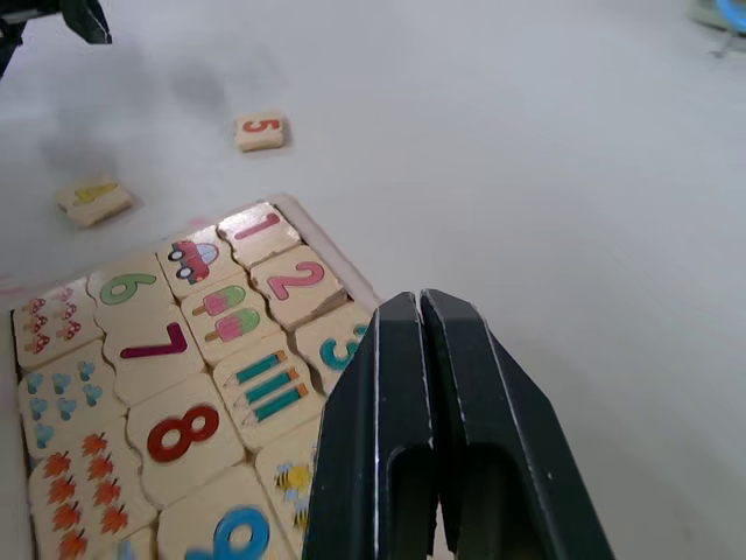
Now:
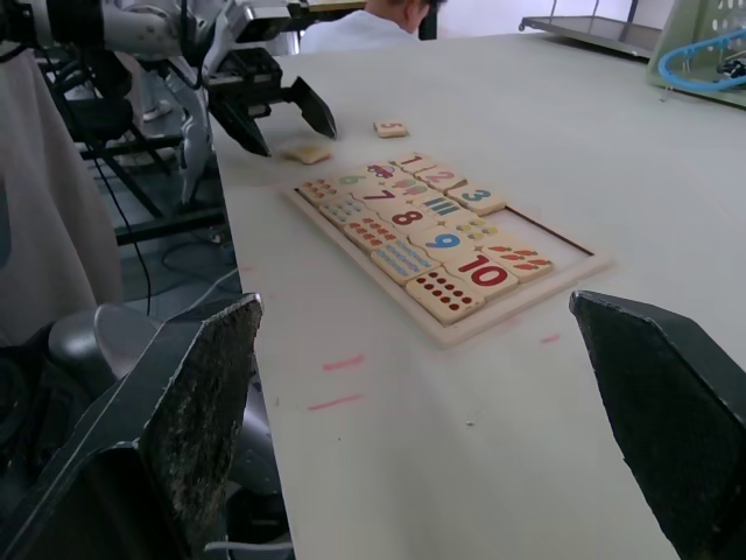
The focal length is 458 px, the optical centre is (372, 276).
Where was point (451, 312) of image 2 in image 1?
out of view
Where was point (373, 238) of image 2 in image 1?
[74, 526]
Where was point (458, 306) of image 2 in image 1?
out of view
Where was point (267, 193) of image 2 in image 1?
out of view
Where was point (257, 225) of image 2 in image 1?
out of view
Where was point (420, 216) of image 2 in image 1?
[212, 426]
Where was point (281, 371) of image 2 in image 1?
out of view
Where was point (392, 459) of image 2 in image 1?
out of view
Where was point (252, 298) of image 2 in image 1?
on the gripper
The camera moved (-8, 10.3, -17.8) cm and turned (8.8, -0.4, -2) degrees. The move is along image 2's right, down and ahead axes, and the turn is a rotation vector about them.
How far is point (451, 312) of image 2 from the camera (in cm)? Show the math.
In image 1: out of view, so can't triangulate
Estimated depth ≈ 22.8 cm
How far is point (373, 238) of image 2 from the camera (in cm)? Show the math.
In image 1: (74, 526)
Lens distortion: small
Without the rotation = (74, 526) rotated by (-8.8, 0.4, 2) degrees = (38, 613)
Shift in y = 613 - 238 = 375 px
Pixels from centre = 613 - 276 = 337 px
Depth = (focal length * move down - pixels from centre * move ahead) / shift = (458 * 10.3 - 337 * (-17.8)) / 375 = (4717.4 - (-5998.6)) / 375 = 10716 / 375 = 28.6 cm
